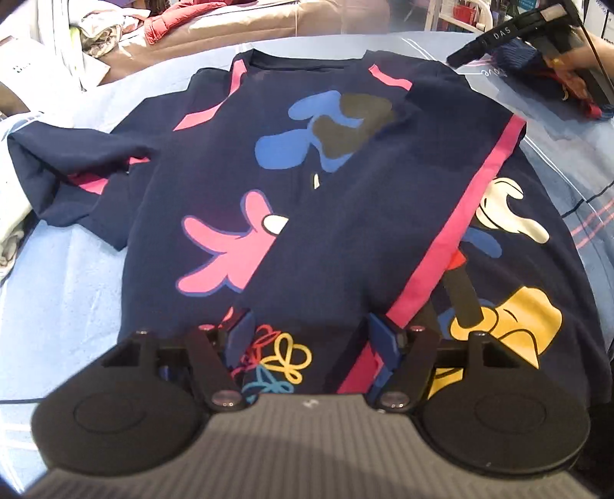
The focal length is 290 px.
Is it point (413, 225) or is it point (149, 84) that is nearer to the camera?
point (413, 225)

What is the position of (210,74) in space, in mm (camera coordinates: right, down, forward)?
(-129, -225, 309)

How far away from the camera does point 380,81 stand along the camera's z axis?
1.015ft

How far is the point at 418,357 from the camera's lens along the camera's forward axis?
7.7cm

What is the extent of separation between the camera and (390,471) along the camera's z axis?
0.126 ft

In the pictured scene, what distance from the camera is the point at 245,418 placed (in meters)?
0.05

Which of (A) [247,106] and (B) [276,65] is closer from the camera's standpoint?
(A) [247,106]

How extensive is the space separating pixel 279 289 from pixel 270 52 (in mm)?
409

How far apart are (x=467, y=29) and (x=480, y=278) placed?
1118 millimetres

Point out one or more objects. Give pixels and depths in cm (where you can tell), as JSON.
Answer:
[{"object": "soft navy T-shirt", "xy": [345, 215], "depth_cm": 17.5}, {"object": "pale blue bed sheet", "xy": [65, 307]}, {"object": "long pink band", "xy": [457, 234]}]

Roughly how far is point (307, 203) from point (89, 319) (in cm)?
17.6

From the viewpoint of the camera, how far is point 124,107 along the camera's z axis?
1.005ft

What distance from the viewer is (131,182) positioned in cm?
20.9

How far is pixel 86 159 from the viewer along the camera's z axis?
0.21 meters

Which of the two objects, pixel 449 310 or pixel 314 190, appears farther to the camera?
pixel 314 190

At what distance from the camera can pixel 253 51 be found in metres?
0.33

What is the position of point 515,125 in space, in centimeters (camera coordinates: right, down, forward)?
(22.9, -13.3, 23.1)

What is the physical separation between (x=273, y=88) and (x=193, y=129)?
0.11m
